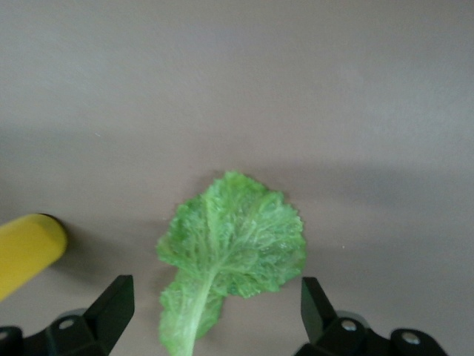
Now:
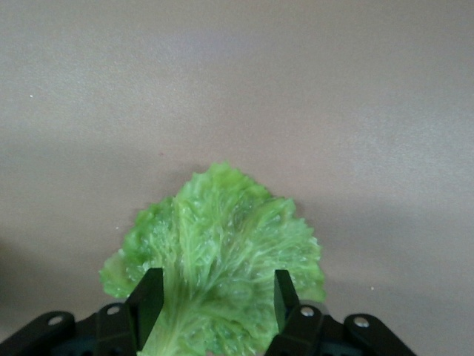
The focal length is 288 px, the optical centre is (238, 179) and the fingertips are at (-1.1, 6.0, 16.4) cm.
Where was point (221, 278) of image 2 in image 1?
[236, 247]
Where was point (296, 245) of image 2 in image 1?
[286, 222]
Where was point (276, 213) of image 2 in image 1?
[271, 202]
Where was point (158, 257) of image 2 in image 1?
[192, 236]
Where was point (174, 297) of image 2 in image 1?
[206, 261]
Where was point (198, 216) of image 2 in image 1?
[219, 207]
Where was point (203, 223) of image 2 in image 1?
[222, 211]
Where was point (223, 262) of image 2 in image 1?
[237, 237]
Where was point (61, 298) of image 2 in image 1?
[129, 265]
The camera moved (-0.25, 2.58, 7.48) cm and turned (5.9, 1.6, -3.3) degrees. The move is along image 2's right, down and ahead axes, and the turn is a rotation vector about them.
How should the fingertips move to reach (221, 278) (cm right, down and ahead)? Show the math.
Same point in image 1: (236, 247)
Lens distortion: small
Without the rotation = (236, 247) rotated by (-5.9, -1.6, 3.3) degrees = (223, 279)
Disparity in x = 223 - 221 = 2 px, too small to triangulate
Estimated depth ~ 15.6 cm
Right of the camera = (x - centre x) * depth / focal length = (221 - 238) * 15.6 / 288 = -0.9 cm
Down from the camera = (y - centre y) * depth / focal length = (278 - 179) * 15.6 / 288 = 5.4 cm
Offset = (right, down, depth) - fingertips = (-0.9, 5.4, 15.6) - (-1.1, 6.0, 16.4) = (0.2, -0.6, -0.8) cm
Is that point where the fingertips would close? yes
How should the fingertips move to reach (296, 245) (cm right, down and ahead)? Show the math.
Same point in image 1: (286, 222)
Lens distortion: small
Without the rotation = (286, 222) rotated by (-5.9, -1.6, 3.3) degrees = (275, 255)
Disparity in x = 275 - 296 = -21 px
Pixels from centre = 275 - 238 = 37 px
Depth = (focal length * move right - pixels from centre * move ahead) / disparity = (288 * (-0.25) - 37 * 7.48) / (-21) = (-72 - 276.76) / (-21) = -348.76 / (-21) = 16.6 cm
Right of the camera = (x - centre x) * depth / focal length = (296 - 238) * 16.6 / 288 = 3.3 cm
Down from the camera = (y - centre y) * depth / focal length = (245 - 179) * 16.6 / 288 = 3.8 cm
Offset = (right, down, depth) - fingertips = (3.3, 3.8, 16.6) - (-1.1, 6.0, 16.4) = (4.4, -2.2, 0.2) cm
Is that point where the fingertips would close? no
